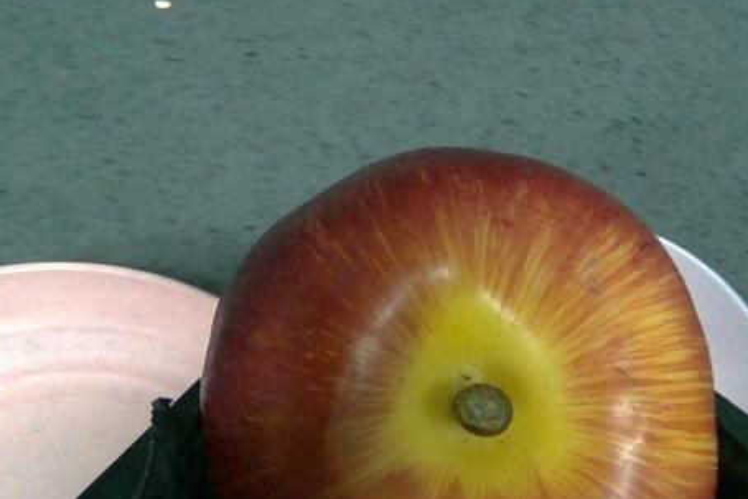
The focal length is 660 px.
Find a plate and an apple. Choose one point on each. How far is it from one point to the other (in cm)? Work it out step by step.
Plate: pixel (7, 379), depth ≈ 21.1 cm
Apple: pixel (457, 402), depth ≈ 7.6 cm
Gap in the image plane ≈ 13.1 cm
Depth gap = 21.1 - 7.6 = 13.5 cm
Straight-line distance = √(gap in the image plane² + depth gap²) = √(13.1² + 13.5²) = 18.8 cm
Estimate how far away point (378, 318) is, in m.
0.08
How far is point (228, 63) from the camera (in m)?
0.28
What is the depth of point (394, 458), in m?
0.07
